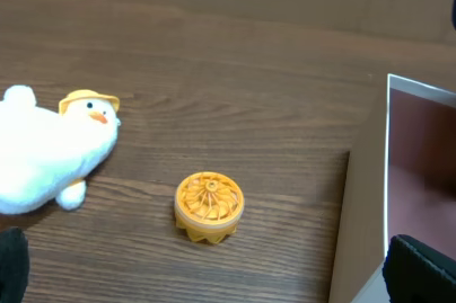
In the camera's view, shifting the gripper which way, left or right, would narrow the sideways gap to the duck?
left
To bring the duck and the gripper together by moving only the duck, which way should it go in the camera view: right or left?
right
